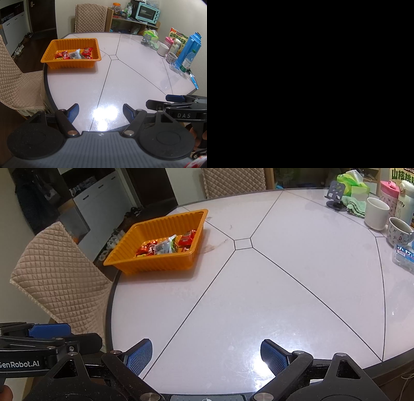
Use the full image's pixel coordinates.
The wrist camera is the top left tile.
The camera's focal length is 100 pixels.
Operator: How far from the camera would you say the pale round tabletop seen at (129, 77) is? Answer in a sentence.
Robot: The camera is separated from the pale round tabletop seen at (129, 77) by 458 millimetres.
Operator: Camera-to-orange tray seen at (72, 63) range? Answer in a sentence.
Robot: The photo places the orange tray seen at (72, 63) at a depth of 415 millimetres.
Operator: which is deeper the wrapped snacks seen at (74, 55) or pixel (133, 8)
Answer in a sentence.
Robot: Out of the wrapped snacks seen at (74, 55) and pixel (133, 8), the one further from the camera is pixel (133, 8).
